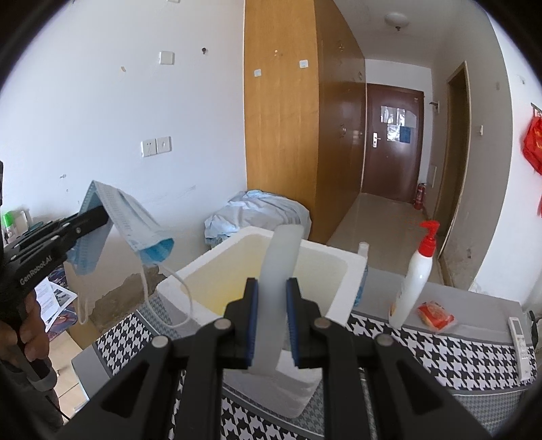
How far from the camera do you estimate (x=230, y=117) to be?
130.1cm

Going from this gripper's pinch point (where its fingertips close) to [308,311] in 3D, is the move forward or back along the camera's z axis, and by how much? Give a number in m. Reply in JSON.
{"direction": "back", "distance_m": 0.045}

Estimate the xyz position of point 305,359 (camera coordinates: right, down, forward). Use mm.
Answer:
(12, 45, 61)

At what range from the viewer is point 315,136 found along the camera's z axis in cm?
121.9

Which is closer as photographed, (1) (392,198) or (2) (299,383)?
(2) (299,383)

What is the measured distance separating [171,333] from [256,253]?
0.714 feet

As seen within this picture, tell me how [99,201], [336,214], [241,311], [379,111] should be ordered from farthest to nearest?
[379,111] → [336,214] → [99,201] → [241,311]

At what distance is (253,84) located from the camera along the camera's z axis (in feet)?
4.10

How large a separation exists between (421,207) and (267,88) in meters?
3.08

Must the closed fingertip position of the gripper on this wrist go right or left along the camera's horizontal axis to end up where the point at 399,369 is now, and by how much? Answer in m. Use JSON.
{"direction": "right", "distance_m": 0.042}

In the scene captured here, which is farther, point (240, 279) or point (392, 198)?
point (392, 198)

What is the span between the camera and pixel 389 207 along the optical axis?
287.9 centimetres

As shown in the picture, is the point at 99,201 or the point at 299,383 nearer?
the point at 299,383

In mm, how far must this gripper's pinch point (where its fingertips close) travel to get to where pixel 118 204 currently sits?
143

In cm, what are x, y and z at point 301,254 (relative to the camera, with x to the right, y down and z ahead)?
(3.9, 3.2, 26.6)

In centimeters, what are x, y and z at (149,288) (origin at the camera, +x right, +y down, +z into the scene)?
(-73.3, 35.1, 105.6)

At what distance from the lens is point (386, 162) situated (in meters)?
3.08

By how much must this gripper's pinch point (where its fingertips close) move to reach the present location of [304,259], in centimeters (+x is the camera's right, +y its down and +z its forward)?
(4.1, 0.1, 13.6)

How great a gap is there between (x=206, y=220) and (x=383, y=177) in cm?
318.3

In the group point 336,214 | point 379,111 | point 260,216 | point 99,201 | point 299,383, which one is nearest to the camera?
point 299,383

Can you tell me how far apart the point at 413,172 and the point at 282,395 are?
383.9 centimetres

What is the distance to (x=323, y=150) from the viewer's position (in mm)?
1344

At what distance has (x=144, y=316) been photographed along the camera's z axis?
0.33m

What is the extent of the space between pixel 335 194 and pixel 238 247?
1.78 meters

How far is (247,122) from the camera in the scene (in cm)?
141.6

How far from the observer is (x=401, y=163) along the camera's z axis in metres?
2.93

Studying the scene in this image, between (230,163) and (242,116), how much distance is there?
0.38 metres
